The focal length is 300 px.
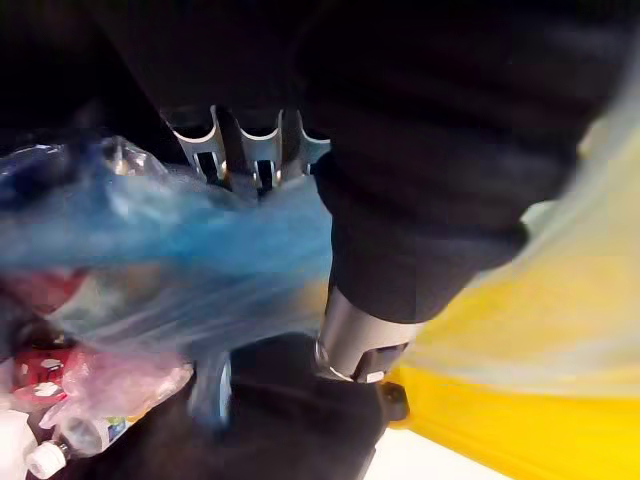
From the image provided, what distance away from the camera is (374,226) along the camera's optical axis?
0.222 ft

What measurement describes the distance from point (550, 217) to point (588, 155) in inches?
1.66

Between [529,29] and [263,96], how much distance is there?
0.058m

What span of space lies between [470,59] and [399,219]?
3.0 cm

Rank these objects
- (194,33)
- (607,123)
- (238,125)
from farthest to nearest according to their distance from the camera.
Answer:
(607,123) > (238,125) > (194,33)

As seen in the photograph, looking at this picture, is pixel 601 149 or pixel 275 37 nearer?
pixel 275 37

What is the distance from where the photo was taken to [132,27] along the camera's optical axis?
0.064 m

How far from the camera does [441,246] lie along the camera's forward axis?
65mm

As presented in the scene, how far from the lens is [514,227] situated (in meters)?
0.063

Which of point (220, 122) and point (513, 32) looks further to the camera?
point (220, 122)

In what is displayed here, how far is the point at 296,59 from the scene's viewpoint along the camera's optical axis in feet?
0.213

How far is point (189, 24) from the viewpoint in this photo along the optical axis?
6.4 centimetres

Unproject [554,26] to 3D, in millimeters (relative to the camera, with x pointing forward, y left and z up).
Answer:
(44, -34, 33)

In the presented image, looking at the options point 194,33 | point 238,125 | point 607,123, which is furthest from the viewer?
point 607,123

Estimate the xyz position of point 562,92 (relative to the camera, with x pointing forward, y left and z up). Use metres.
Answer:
(0.048, -0.038, 0.025)

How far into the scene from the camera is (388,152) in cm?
6.0

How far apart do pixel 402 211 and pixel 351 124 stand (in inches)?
0.84

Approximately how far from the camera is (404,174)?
0.059 meters

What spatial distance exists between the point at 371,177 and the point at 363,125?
1.1cm

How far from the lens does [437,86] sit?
55 mm

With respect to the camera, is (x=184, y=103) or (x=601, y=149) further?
(x=601, y=149)

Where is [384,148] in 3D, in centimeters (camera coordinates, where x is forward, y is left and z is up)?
(6.1, -1.2, 2.0)
